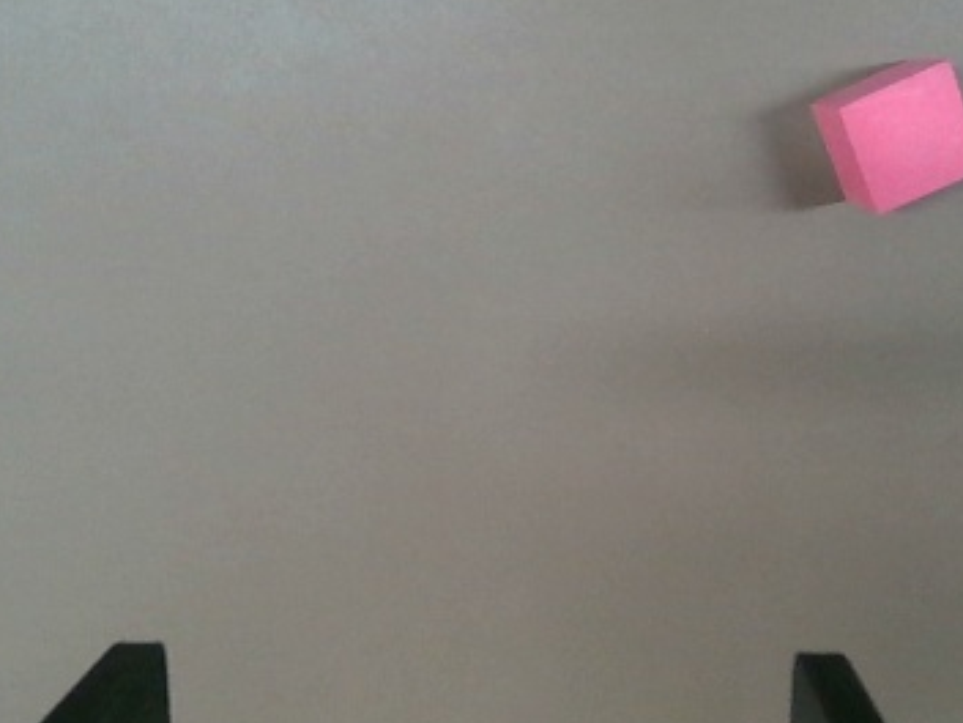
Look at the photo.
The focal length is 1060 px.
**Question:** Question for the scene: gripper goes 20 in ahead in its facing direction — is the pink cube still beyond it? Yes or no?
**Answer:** No.

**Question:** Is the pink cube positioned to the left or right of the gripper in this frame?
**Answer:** Right.

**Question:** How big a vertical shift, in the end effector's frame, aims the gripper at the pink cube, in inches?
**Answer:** 4.6 in up.

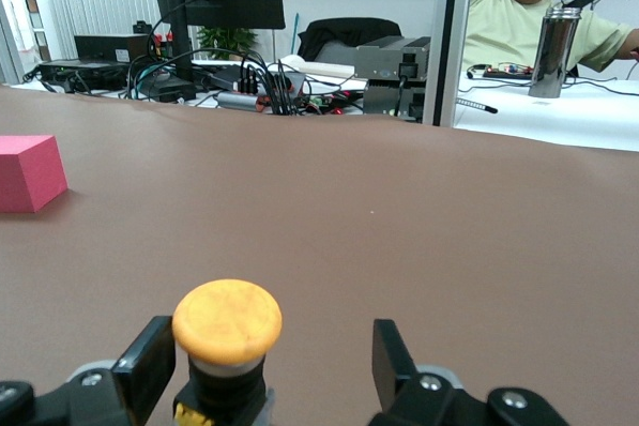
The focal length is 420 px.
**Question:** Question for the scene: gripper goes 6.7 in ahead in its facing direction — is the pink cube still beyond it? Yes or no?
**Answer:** Yes.

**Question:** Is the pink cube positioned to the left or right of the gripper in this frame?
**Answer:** Left.

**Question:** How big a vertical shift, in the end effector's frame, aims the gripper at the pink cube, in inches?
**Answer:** 2.4 in up.

